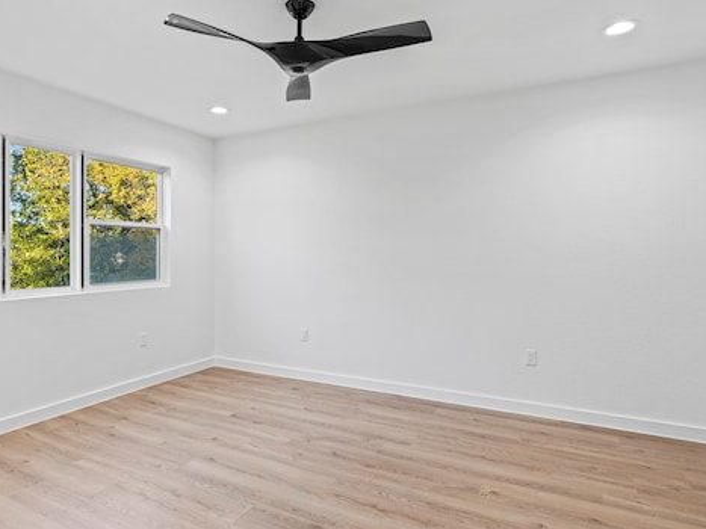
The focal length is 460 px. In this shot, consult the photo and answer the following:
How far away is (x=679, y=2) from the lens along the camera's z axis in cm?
245

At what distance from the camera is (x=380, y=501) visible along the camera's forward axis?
2394 millimetres

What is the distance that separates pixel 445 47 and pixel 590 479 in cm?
264

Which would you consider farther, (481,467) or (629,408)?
(629,408)

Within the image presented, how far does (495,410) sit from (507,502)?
1432 mm

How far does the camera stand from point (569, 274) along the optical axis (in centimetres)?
361

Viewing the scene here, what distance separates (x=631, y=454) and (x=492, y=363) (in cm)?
106

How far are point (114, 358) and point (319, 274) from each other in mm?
1989

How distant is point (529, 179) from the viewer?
3709 millimetres

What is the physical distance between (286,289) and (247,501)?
2.50m

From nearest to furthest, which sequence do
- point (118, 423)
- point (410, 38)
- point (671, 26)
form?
point (410, 38) < point (671, 26) < point (118, 423)

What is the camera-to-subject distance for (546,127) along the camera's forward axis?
3.63m

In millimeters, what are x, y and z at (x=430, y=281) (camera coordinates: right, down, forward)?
(647, 144, 4037)

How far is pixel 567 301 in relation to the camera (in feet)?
11.9

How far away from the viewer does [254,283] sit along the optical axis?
15.8ft

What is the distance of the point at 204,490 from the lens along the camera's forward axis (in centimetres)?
241

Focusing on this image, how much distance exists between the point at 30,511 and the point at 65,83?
2.83 metres

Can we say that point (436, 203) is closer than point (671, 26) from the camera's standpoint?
No

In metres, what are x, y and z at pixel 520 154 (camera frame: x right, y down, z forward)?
(1.30, -0.86, 3.73)

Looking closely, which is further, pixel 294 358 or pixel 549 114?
pixel 294 358

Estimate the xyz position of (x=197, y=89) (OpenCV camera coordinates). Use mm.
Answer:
(-1205, -1348, 3418)

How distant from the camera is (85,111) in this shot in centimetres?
354

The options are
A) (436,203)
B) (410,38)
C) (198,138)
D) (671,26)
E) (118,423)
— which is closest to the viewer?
(410,38)
